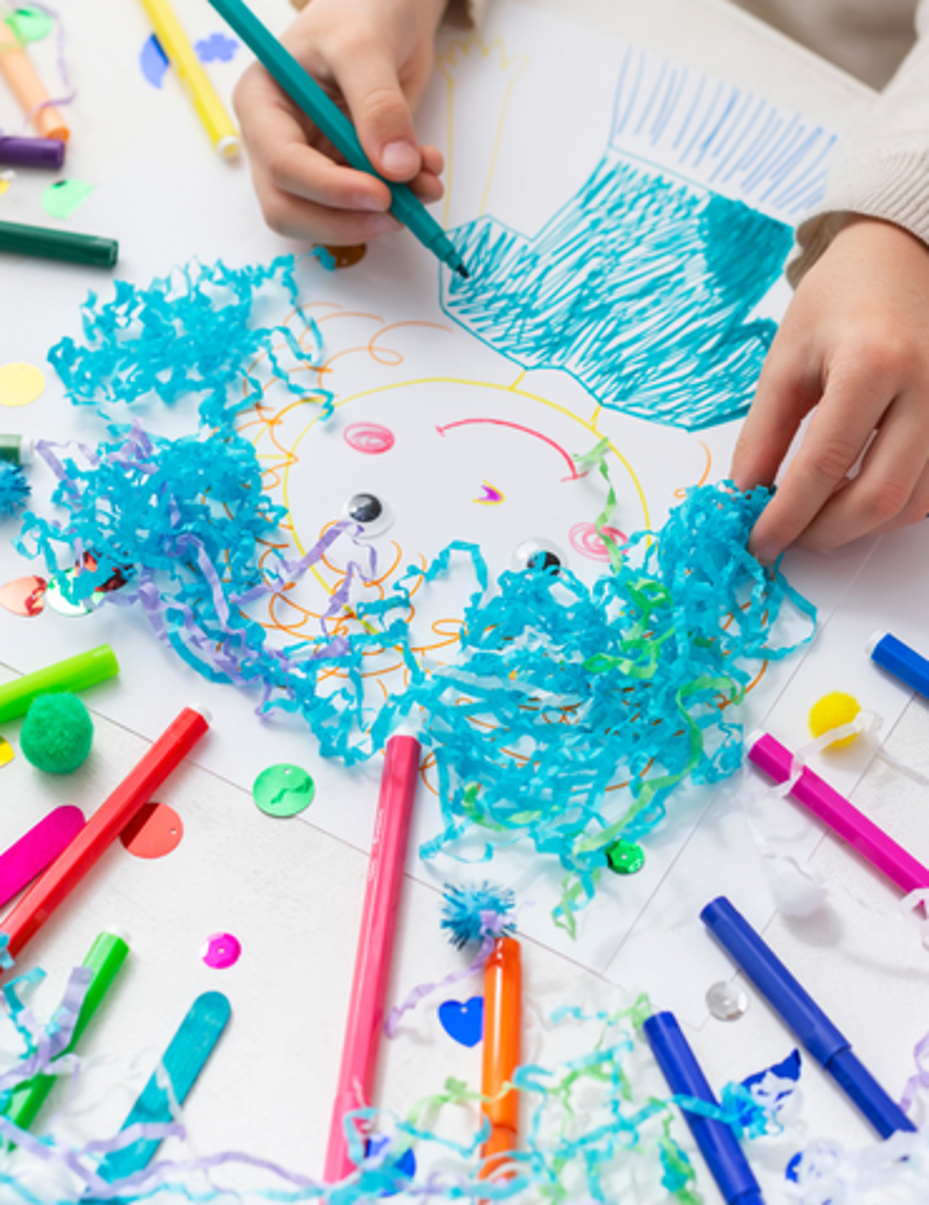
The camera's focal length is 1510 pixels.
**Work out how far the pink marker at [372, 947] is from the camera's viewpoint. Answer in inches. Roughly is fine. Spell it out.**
seventeen inches

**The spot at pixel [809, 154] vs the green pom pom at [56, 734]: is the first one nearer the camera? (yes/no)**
no

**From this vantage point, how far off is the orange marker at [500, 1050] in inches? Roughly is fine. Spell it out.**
sixteen inches

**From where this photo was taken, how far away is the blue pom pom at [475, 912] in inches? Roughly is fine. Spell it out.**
seventeen inches

